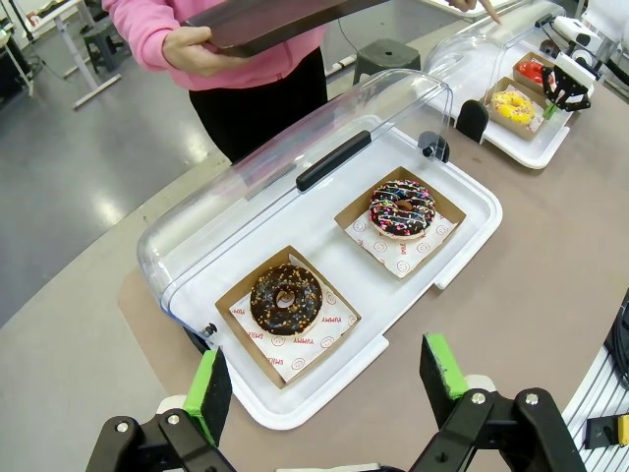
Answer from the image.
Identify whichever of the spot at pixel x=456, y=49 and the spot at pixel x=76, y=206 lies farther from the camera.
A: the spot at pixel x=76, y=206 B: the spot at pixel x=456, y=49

A: the spot at pixel x=76, y=206

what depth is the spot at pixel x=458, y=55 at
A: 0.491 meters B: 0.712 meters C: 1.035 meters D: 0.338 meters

A: 0.491 meters

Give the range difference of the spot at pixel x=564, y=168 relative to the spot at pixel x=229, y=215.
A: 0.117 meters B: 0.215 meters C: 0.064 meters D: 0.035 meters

B: 0.215 meters

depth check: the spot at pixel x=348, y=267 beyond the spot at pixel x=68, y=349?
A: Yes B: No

B: No

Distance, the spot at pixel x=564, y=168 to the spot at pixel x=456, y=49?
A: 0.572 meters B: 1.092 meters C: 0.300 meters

C: 0.300 meters

